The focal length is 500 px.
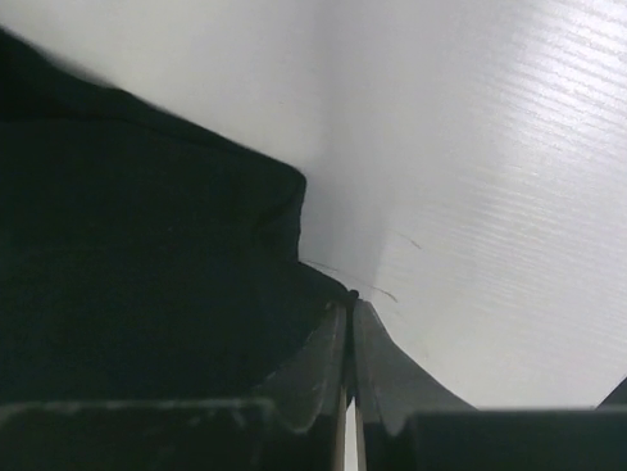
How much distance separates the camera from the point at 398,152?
17.9cm

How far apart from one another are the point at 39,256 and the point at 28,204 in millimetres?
25

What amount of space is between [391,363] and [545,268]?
126mm

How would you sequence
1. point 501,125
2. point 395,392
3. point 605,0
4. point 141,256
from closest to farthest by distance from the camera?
point 395,392 < point 605,0 < point 501,125 < point 141,256

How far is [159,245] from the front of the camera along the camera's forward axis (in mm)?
202

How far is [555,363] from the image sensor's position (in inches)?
8.50

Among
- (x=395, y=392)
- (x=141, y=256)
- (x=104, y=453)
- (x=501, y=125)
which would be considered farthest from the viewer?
(x=141, y=256)

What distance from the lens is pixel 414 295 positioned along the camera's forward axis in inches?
8.27

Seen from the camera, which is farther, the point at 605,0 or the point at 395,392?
the point at 605,0

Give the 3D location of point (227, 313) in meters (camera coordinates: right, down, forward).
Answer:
(-0.037, 0.033, 0.215)

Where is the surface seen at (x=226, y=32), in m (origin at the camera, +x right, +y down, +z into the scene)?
(-0.029, -0.068, 0.171)

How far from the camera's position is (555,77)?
155 millimetres

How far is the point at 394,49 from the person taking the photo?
0.529 ft

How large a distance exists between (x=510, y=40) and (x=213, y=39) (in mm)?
98

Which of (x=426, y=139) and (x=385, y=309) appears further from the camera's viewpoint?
(x=385, y=309)

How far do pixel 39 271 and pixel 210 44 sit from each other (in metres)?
0.120

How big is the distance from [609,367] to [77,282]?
9.25 inches

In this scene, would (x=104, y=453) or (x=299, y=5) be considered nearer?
(x=104, y=453)

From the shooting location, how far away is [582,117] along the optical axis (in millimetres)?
159

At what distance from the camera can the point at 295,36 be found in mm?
167

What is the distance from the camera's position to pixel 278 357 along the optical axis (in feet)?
0.729

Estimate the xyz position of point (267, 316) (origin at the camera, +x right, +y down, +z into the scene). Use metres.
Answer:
(-0.020, 0.034, 0.212)

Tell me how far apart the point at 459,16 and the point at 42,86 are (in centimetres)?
14.3
